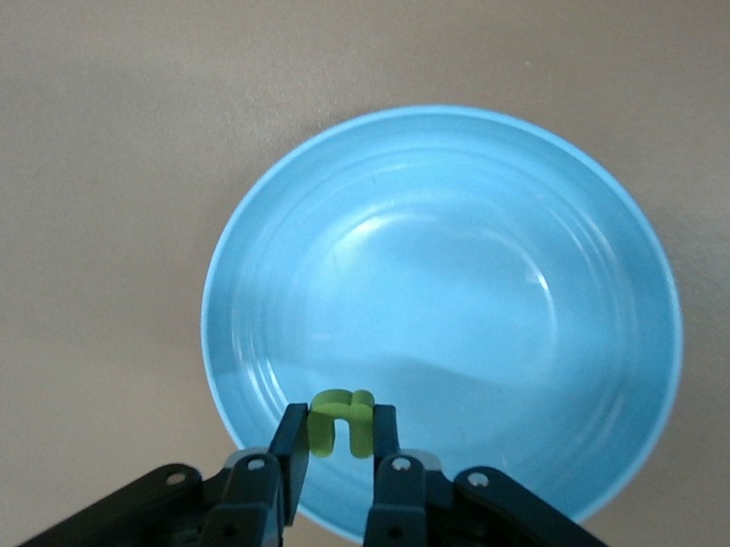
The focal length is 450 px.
Operator: Hey, which is nearer the camera, the small green letter seen at <362, 426> or point <254, 516>?
Robot: point <254, 516>
Operator: What's the camera depth reading for point <199, 85>? Answer in cm.
Robot: 21.0
Operator: how much farther is point <313, 530> compared to point <400, 309>
Answer in cm.
Robot: 3.7
Operator: Please tell me the depth of point <86, 398> as seen from the camera. Answer in cm.
Robot: 25.1
Operator: Estimate depth: point <61, 334>. Answer in cm.
Robot: 24.5
Operator: Compute the depth of point <103, 425> in camera coordinates. Answer in cm.
Robot: 25.3
